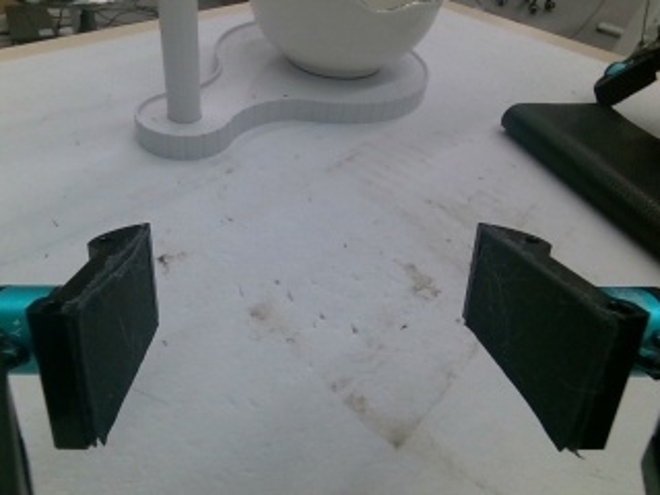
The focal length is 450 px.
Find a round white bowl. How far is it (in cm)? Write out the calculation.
Pixel: (341, 36)
Endpoints: (267, 39), (421, 39)
Span in the image = 421 − 267 = 154 px
True span ≈ 10.6 cm
Distance from the camera = focal length × true span / span in the image = 450 × 10.6 / 154 = 31.0 cm
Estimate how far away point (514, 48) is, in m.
0.448
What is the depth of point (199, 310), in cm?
18.4
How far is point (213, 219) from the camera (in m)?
0.224
